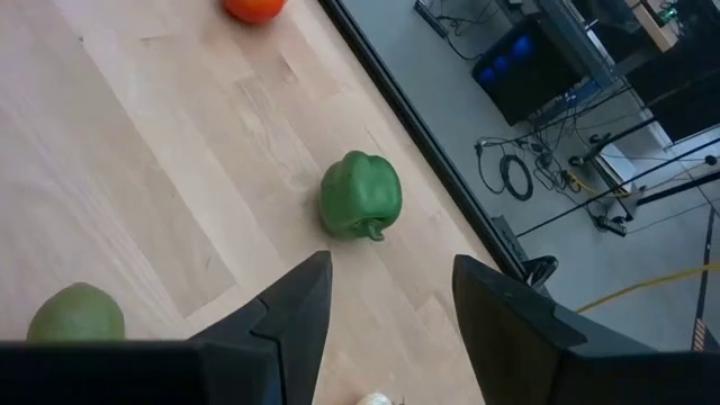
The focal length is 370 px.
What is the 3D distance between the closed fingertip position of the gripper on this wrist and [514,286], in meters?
0.036

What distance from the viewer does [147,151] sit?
0.313m

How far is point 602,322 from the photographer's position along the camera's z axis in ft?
6.769

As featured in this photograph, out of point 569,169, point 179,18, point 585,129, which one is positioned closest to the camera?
point 179,18

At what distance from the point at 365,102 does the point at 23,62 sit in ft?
1.103

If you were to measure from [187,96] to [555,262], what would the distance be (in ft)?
1.632

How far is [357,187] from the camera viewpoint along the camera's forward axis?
0.333 metres

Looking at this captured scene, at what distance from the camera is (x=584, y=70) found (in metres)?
2.077

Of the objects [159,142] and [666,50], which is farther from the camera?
[666,50]

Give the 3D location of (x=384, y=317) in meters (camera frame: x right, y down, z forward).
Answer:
(0.021, 0.116, 0.370)

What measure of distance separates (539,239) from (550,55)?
1.066 meters

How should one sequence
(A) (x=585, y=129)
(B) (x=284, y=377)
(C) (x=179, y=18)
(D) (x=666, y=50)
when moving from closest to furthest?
(B) (x=284, y=377), (C) (x=179, y=18), (D) (x=666, y=50), (A) (x=585, y=129)

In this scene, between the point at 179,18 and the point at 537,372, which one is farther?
the point at 179,18

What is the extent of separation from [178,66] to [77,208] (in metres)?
0.169

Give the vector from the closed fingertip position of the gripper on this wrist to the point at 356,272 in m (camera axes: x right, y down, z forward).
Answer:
(-0.018, 0.052, 0.265)

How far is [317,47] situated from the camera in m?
0.475

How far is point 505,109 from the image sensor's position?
7.841 feet

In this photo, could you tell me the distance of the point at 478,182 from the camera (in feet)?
6.501

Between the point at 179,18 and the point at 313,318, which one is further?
the point at 179,18

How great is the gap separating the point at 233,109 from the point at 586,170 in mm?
2914

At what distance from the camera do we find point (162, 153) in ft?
1.046

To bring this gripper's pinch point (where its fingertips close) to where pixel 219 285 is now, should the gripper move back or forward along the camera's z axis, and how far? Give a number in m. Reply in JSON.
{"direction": "forward", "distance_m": 0.192}

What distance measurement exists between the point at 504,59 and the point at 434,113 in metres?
0.671

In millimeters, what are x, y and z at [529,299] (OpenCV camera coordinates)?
(34, 19, 74)

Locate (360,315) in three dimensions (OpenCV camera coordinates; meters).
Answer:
(-0.003, 0.109, 0.357)

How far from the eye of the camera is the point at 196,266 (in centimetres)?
29.8

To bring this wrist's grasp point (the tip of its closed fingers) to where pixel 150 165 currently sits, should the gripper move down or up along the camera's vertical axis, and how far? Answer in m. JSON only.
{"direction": "up", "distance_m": 0.051}
